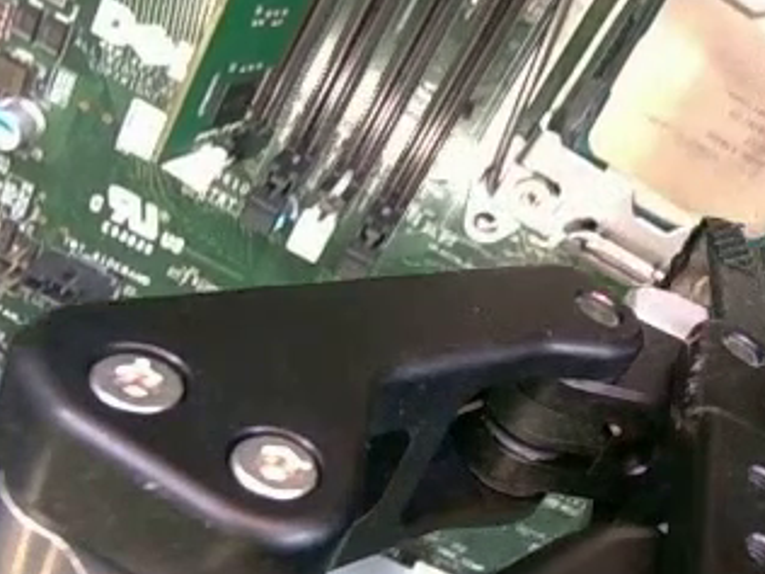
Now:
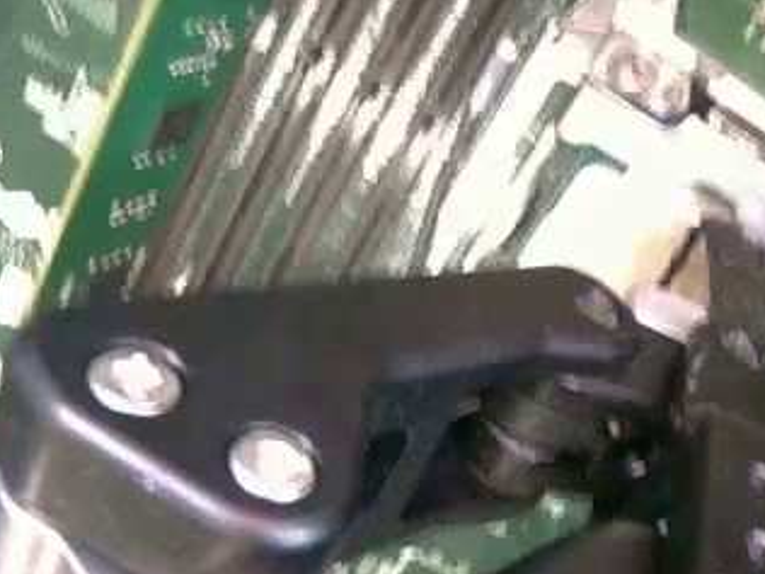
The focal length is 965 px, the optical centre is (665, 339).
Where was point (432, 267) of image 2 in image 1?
[530, 93]
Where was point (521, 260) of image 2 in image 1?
[615, 82]
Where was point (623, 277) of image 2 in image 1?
[708, 98]
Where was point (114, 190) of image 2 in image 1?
out of view
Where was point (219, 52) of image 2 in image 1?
out of view
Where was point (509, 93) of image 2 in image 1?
out of view
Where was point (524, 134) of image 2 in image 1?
out of view
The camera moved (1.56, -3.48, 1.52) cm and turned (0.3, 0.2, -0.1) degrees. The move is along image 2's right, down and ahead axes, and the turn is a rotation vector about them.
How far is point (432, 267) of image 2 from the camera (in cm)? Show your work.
Match in image 1: (530, 93)
Lens distortion: small
Without the rotation = (530, 93) rotated by (-0.3, -0.2, 0.1) degrees = (527, 98)
Parallax in y = 98 - 267 = -169 px
Pixels from centre = 98 - 339 = -241 px
Depth = (focal length · move down - pixels from centre · move ahead) / parallax = (965 · (-3.48) - (-241) · 1.52) / (-169) = (-3358.2 - (-366.32)) / (-169) = -2991.88 / (-169) = 17.7 cm
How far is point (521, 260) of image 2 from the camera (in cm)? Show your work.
Match in image 1: (615, 82)
Lens distortion: small
Without the rotation = (615, 82) rotated by (-0.3, -0.2, 0.1) degrees = (612, 87)
Parallax in y = 87 - 260 = -173 px
Pixels from centre = 87 - 339 = -252 px
Depth = (focal length · move down - pixels from centre · move ahead) / parallax = (965 · (-3.48) - (-252) · 1.52) / (-173) = (-3358.2 - (-383.04)) / (-173) = -2975.16 / (-173) = 17.2 cm
